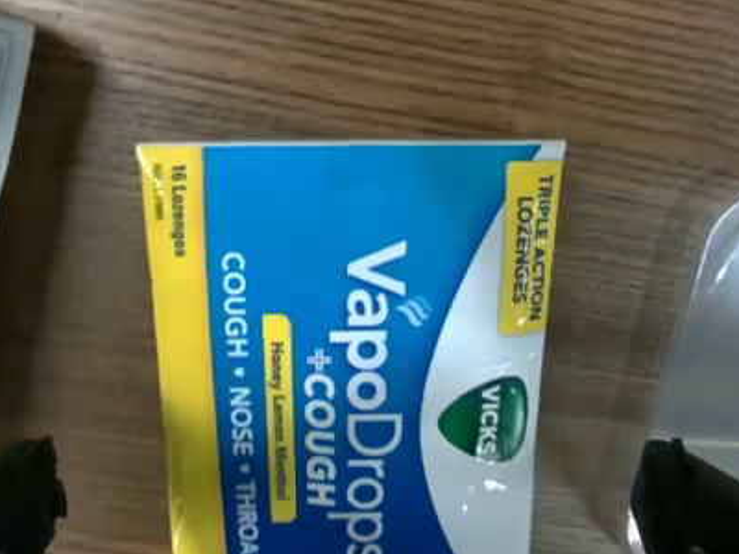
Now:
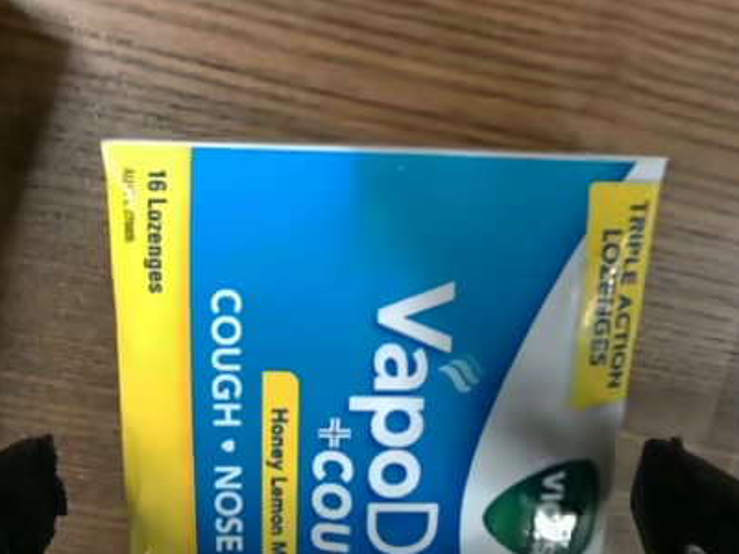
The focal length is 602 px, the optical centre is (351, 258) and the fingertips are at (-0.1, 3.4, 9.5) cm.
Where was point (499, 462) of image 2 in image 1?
[447, 379]
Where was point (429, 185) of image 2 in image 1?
[382, 169]
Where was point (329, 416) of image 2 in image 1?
[315, 347]
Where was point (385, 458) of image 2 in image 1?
[359, 379]
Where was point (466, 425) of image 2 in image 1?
[420, 351]
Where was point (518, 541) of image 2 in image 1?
[466, 442]
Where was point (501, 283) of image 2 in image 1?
[440, 241]
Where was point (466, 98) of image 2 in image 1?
[420, 97]
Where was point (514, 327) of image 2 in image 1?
[453, 274]
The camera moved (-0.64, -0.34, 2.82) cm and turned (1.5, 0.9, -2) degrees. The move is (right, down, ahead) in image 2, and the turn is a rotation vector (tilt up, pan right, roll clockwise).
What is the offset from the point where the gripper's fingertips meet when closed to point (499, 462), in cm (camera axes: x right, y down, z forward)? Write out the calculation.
Same point in image 1: (447, 379)
Lens distortion: small
Corrected for the turn = (447, 379) rotated by (-1.5, -0.9, 2) degrees = (433, 398)
Shift in x = 433 - 499 = -66 px
Pixels from centre = 433 - 351 = 82 px
Depth = (focal length * move right - pixels from centre * move ahead) / shift = (602 * (-0.64) - 82 * 2.82) / (-66) = (-385.28 - 231.24) / (-66) = -616.52 / (-66) = 9.3 cm
Right of the camera = (x - centre x) * depth / focal length = (499 - 351) * 9.3 / 602 = 2.3 cm
Down from the camera = (y - centre y) * depth / focal length = (462 - 258) * 9.3 / 602 = 3.2 cm
Offset = (right, down, depth) - fingertips = (2.3, 3.2, 9.3) - (-0.1, 3.4, 9.5) = (2.4, -0.2, -0.2) cm
If I closed now, would that point be between the fingertips? maybe
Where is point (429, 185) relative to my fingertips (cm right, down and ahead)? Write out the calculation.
Same point in image 1: (382, 169)
Lens distortion: small
Corrected for the turn = (382, 169) rotated by (-1.5, -0.9, 2) degrees = (375, 186)
Shift in x = 375 - 429 = -54 px
Pixels from centre = 375 - 351 = 24 px
Depth = (focal length * move right - pixels from centre * move ahead) / shift = (602 * (-0.64) - 24 * 2.82) / (-54) = (-385.28 - 67.68) / (-54) = -452.96 / (-54) = 8.4 cm
Right of the camera = (x - centre x) * depth / focal length = (429 - 351) * 8.4 / 602 = 1.1 cm
Down from the camera = (y - centre y) * depth / focal length = (185 - 258) * 8.4 / 602 = -1.0 cm
Offset = (right, down, depth) - fingertips = (1.1, -1.0, 8.4) - (-0.1, 3.4, 9.5) = (1.2, -4.4, -1.1) cm
If I closed now, would that point be between the fingertips? no
